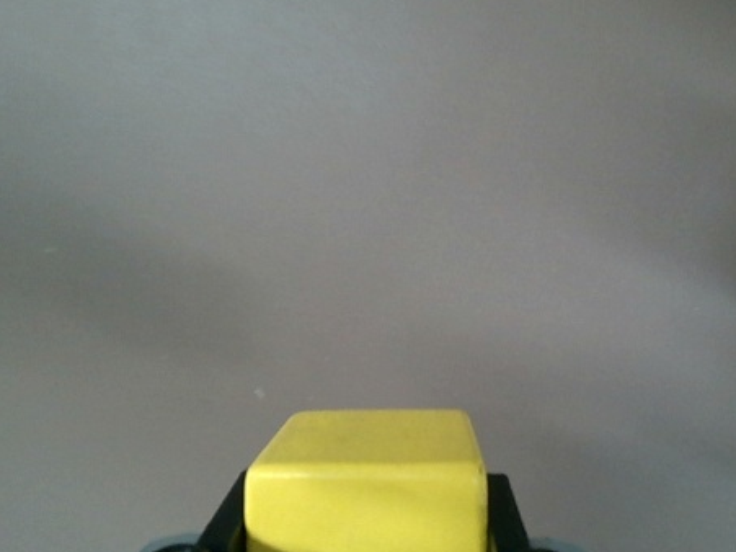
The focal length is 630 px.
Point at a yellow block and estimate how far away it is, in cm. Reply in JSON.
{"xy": [368, 503], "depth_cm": 13.1}
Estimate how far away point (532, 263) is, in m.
0.371
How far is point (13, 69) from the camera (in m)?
0.363
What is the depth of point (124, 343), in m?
0.383
